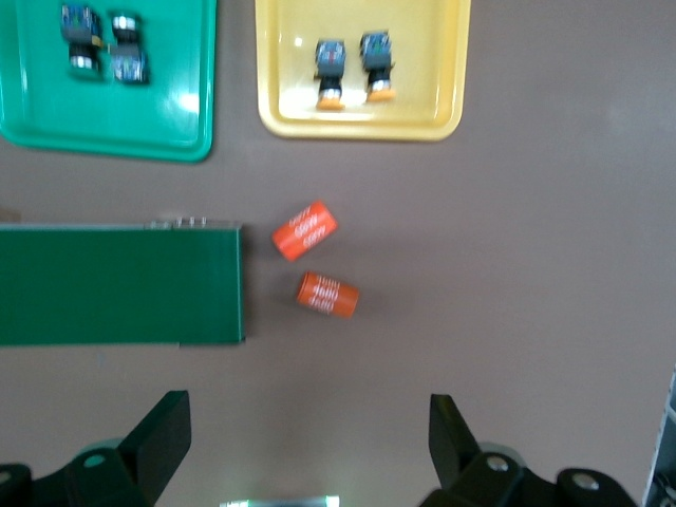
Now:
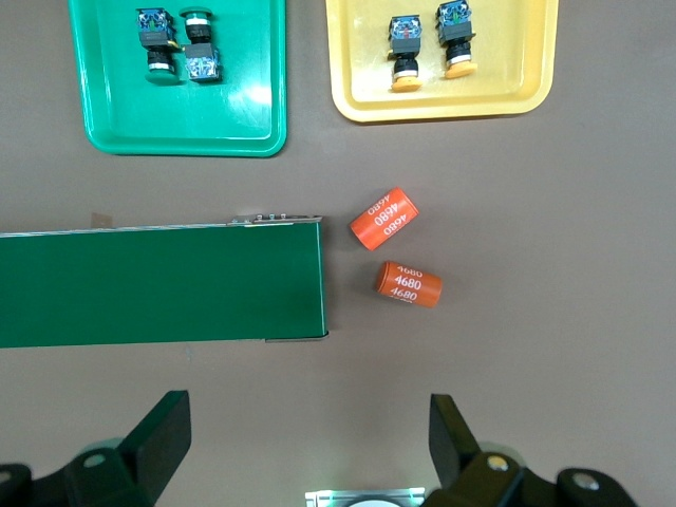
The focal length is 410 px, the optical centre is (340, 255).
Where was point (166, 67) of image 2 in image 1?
[89, 64]
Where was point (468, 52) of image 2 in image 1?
[388, 80]
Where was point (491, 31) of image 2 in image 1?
[409, 63]
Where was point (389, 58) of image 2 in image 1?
[315, 78]
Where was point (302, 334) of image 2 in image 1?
[218, 339]
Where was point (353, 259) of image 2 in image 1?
[273, 268]
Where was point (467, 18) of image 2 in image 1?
[387, 49]
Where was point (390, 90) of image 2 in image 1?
[315, 107]
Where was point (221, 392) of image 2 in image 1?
[132, 399]
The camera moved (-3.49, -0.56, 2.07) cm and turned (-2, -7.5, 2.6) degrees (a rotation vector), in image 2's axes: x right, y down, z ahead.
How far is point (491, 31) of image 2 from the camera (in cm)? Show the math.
Same point in image 1: (409, 63)
Lens distortion: small
Without the rotation = (409, 63) rotated by (2, 7.5, -2.6) degrees = (458, 35)
Parallax in x = 458 - 491 = -33 px
Pixels from centre = 458 - 340 = 118 px
Depth = (focal length · move right - pixels from centre · move ahead) / parallax = (410 · (-3.49) - 118 · 2.07) / (-33) = (-1430.9 - 244.26) / (-33) = -1675.16 / (-33) = 50.8 cm
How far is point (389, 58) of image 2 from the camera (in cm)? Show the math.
Same point in image 1: (315, 78)
Lens distortion: small
Without the rotation = (315, 78) rotated by (2, 7.5, -2.6) degrees = (360, 61)
Parallax in x = 360 - 389 = -29 px
Pixels from centre = 360 - 340 = 20 px
Depth = (focal length · move right - pixels from centre · move ahead) / parallax = (410 · (-3.49) - 20 · 2.07) / (-29) = (-1430.9 - 41.4) / (-29) = -1472.3 / (-29) = 50.8 cm
